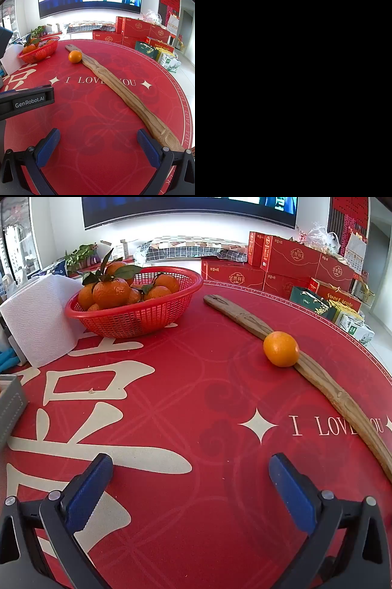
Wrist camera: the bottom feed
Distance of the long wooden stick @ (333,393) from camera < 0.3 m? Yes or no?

Yes

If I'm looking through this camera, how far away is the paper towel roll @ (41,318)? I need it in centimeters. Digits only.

13.5

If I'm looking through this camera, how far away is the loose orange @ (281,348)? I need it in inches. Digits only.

6.0

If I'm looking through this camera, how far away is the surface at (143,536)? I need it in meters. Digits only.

0.081

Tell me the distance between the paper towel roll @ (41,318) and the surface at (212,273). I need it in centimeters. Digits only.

120.7

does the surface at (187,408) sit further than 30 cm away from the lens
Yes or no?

No

